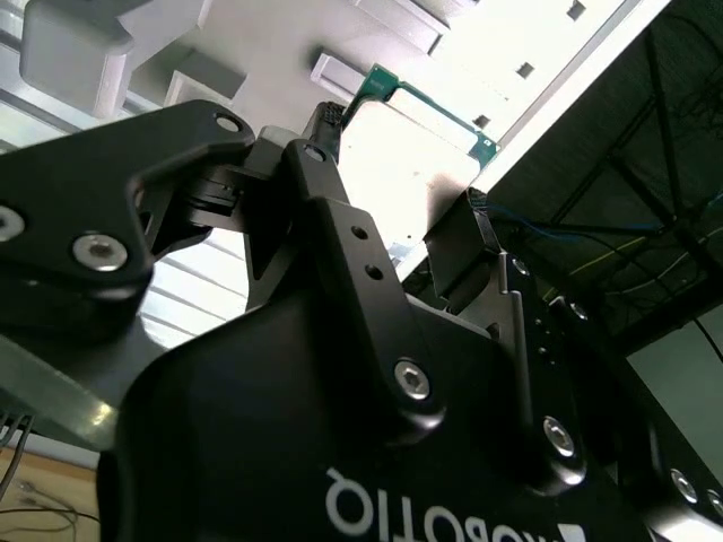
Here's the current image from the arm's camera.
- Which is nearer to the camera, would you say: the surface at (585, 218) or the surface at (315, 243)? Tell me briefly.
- The surface at (315, 243), it seems.
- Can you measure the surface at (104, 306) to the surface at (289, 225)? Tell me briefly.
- Best guess: 4.9cm.
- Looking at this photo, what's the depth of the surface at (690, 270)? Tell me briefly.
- 144.2cm.
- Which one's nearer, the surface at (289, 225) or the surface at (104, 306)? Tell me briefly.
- The surface at (104, 306) is in front.
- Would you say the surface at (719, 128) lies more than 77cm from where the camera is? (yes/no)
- Yes
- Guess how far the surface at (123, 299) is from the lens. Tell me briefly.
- 6.3cm or so.
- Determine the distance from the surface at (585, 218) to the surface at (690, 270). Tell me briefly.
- My estimate is 48.0cm.
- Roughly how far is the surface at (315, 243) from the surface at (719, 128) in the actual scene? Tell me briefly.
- Approximately 143.5cm.
